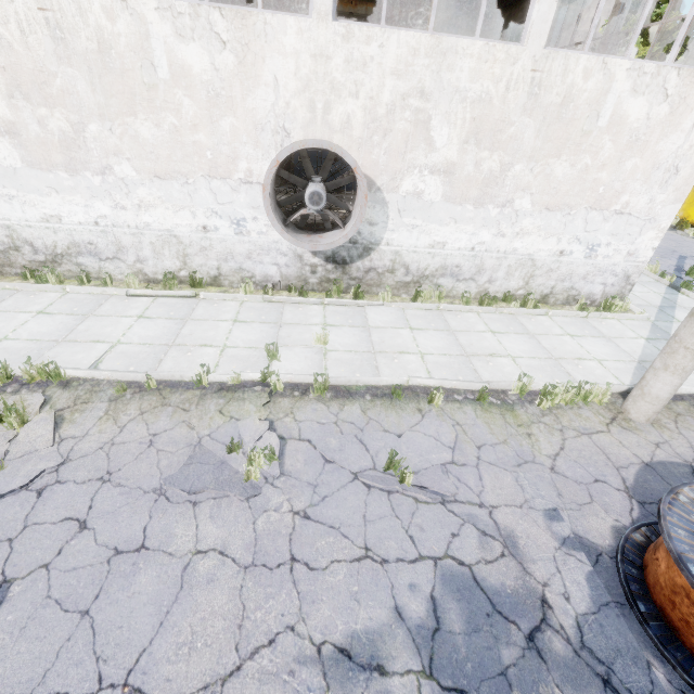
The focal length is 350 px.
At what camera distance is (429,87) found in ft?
22.7

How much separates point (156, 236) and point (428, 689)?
924 centimetres

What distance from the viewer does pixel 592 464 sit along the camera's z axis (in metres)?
5.20

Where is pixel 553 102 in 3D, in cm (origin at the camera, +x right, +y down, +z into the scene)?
(429, -508, 721)

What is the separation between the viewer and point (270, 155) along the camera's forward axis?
24.4 ft

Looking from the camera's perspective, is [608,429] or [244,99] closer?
[608,429]

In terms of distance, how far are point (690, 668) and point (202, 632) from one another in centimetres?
454

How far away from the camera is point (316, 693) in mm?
2906

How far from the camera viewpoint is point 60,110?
6766 millimetres

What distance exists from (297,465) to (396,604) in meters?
1.97

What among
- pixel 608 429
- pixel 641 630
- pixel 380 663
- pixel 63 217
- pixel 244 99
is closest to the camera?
pixel 380 663

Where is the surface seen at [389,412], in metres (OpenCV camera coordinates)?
(0.71, 1.09, 5.75)

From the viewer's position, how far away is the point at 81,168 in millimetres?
7340

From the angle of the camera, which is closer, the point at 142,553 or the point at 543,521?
the point at 142,553

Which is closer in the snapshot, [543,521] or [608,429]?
[543,521]

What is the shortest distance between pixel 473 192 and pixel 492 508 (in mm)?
6837

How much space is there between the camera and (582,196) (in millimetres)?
8320

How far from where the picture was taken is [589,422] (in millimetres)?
5973

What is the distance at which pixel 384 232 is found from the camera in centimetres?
850

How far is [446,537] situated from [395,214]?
6838 millimetres

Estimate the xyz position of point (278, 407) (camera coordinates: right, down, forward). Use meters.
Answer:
(-1.12, 0.98, 5.62)

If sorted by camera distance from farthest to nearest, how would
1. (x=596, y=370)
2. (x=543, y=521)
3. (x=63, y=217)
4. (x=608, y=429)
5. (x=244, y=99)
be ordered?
1. (x=63, y=217)
2. (x=596, y=370)
3. (x=244, y=99)
4. (x=608, y=429)
5. (x=543, y=521)

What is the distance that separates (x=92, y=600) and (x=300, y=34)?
29.0ft
